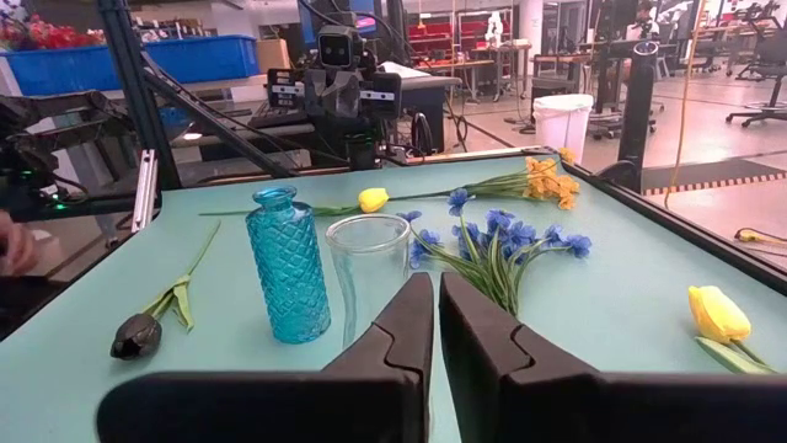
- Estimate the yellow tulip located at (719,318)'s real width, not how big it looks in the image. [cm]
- 3.1 cm
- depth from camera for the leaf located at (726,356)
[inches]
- 11.1 in
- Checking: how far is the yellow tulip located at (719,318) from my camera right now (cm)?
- 30.3 cm
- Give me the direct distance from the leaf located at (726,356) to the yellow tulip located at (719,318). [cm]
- 3.3 cm
